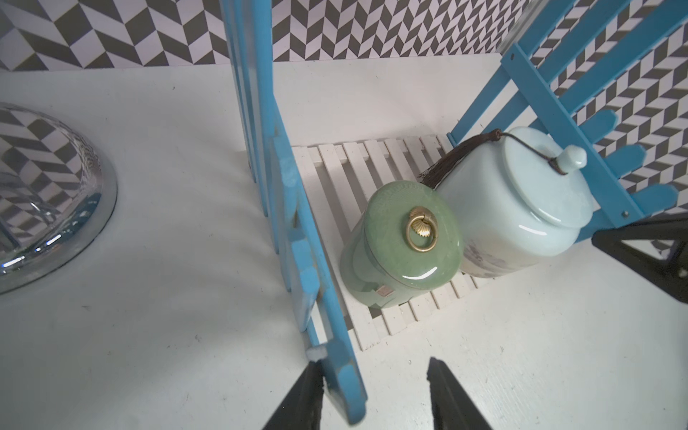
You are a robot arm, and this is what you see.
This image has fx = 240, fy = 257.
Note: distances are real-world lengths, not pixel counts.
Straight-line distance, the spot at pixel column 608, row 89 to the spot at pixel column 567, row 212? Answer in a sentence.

I'd say 55.1 centimeters.

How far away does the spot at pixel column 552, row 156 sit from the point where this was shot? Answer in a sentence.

The camera is 23.0 centimeters from the spot at pixel column 552, row 156.

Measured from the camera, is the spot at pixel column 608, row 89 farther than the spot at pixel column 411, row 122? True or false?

True

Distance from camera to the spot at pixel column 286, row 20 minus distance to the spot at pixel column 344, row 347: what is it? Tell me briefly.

Something like 23.0 centimeters.

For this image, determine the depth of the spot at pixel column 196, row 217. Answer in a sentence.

That's 22.5 centimeters.

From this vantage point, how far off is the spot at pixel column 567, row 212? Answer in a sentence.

It's roughly 20.9 centimeters from the lens.

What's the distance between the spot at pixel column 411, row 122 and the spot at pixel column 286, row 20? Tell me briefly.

About 21.6 centimeters.

